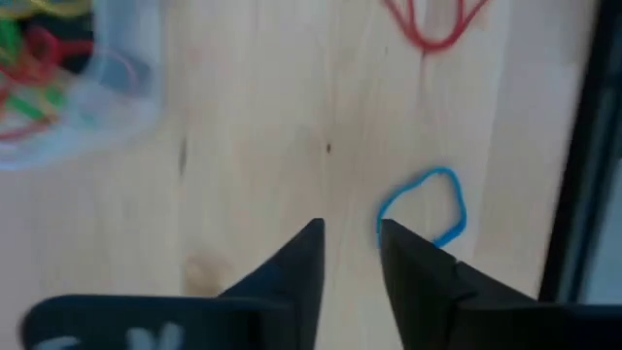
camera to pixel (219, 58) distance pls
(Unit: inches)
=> 7 inches
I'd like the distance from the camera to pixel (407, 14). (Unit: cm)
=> 18 centimetres
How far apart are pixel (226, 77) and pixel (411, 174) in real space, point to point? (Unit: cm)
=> 12 centimetres
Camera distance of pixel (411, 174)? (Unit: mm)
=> 192 millimetres
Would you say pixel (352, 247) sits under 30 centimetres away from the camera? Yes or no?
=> yes
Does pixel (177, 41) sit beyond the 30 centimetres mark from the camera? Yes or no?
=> no
